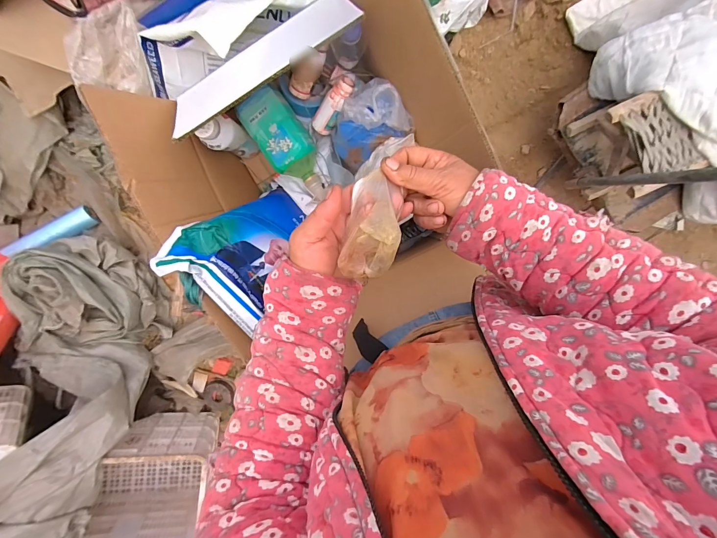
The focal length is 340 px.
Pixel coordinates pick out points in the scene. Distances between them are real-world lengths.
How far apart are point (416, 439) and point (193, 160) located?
59.9 cm

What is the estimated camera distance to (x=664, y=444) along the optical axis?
172 mm

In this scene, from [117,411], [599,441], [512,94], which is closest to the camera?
[599,441]

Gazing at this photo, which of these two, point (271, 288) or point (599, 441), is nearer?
point (599, 441)

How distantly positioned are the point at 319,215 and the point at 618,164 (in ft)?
3.13

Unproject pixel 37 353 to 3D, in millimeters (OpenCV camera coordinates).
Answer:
(-1076, 283, 1127)

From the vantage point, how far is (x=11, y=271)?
101.0 cm

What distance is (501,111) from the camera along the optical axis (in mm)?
1156

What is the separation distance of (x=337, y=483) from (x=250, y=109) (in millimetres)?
630

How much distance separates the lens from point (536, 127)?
3.867ft

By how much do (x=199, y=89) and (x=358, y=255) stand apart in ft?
1.63

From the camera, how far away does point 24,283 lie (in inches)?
40.32

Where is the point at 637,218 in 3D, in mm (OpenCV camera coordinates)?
(832, -151, 1001)

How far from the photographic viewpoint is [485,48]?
3.738 ft

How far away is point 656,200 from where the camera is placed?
967mm

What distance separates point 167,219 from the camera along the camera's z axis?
0.53 metres

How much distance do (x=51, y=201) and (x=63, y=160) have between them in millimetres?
167

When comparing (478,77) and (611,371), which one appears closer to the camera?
(611,371)

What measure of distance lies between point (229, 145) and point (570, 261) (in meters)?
0.58

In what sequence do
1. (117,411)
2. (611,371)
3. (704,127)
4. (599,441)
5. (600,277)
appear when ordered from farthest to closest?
(117,411), (704,127), (600,277), (611,371), (599,441)

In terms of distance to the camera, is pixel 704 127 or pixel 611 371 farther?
pixel 704 127

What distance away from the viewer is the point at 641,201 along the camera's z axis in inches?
38.49

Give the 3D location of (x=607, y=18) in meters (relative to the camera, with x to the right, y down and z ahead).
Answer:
(0.786, -0.792, 1.063)
